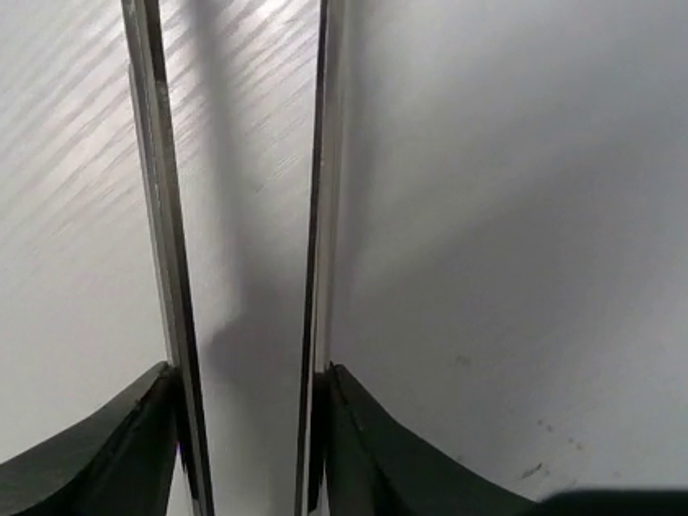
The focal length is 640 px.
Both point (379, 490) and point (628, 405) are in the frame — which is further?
point (628, 405)

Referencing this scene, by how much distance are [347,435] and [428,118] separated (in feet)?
0.251

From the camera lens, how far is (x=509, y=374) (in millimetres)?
163

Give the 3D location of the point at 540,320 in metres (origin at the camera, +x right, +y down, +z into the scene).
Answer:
(0.047, 0.015, 0.159)

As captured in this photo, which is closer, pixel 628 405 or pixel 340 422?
pixel 340 422

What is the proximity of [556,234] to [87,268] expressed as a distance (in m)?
0.115

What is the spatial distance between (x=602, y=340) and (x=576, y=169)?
42 millimetres

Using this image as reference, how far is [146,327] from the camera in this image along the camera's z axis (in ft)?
0.534

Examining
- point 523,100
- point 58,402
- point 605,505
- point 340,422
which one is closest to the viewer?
point 605,505

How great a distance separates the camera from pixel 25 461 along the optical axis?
0.083 m

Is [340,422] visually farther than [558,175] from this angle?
No

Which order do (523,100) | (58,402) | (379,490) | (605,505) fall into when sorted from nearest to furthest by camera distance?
1. (605,505)
2. (379,490)
3. (523,100)
4. (58,402)

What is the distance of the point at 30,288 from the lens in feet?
0.527

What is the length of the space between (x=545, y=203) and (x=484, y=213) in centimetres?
1.3

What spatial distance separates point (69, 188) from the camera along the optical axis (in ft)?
0.504

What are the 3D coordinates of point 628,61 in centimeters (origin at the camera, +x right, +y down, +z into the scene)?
(5.9, -4.1, 14.4)

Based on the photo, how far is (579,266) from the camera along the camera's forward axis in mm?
155

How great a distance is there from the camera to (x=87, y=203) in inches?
6.09

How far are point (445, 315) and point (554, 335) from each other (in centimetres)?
2.7

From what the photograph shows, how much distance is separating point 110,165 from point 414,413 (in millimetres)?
99

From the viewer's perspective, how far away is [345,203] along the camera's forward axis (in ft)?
0.502

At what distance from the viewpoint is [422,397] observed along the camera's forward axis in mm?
165

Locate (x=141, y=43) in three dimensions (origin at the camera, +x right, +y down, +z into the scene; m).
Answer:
(-0.046, -0.049, 0.145)
